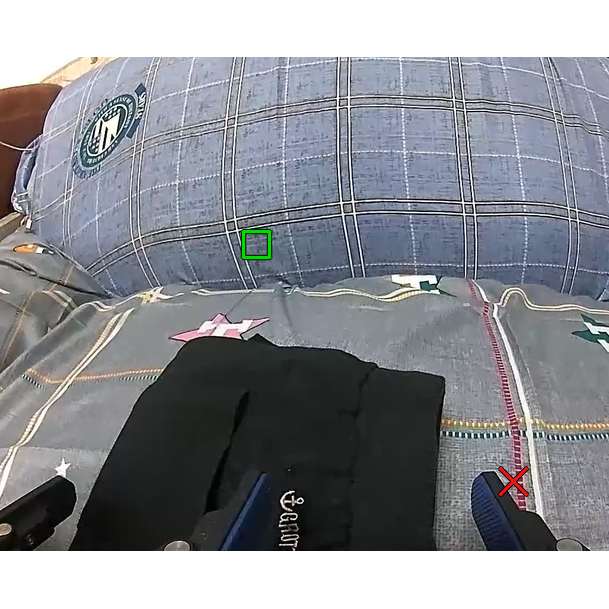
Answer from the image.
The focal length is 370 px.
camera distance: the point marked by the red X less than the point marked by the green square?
Yes.
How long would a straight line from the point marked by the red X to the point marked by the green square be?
About 41.0 cm.
